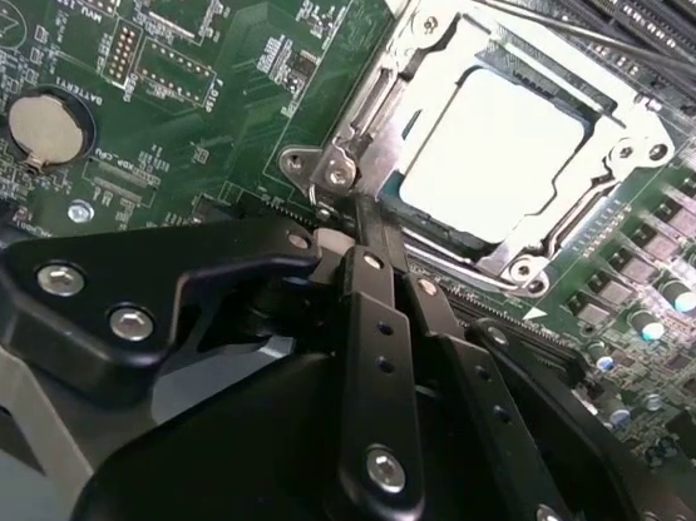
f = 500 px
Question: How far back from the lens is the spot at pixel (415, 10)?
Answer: ~12.6 centimeters

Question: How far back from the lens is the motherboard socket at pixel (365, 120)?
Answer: ~13.9 centimeters

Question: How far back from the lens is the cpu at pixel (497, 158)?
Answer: ~14.4 centimeters

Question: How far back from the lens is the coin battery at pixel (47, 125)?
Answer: ~13.5 centimeters

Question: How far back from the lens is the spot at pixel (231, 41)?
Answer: ~13.2 centimeters

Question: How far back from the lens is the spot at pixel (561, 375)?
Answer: ~19.2 centimeters

